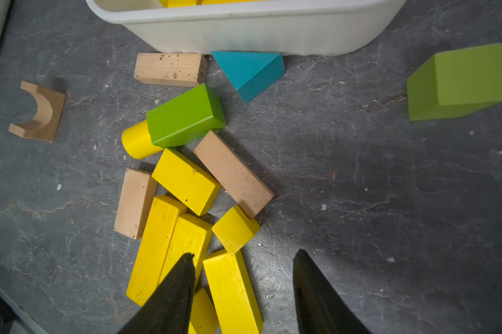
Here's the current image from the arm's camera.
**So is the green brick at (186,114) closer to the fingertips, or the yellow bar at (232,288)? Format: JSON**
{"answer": "yellow bar"}

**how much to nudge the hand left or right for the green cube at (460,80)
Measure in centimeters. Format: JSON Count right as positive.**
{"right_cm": 12.1}

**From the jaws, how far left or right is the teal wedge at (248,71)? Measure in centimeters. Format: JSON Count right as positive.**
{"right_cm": 0.4}

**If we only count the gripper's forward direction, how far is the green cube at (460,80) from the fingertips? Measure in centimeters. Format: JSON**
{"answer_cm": 5.0}

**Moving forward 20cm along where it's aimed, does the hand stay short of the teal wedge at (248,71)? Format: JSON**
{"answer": false}

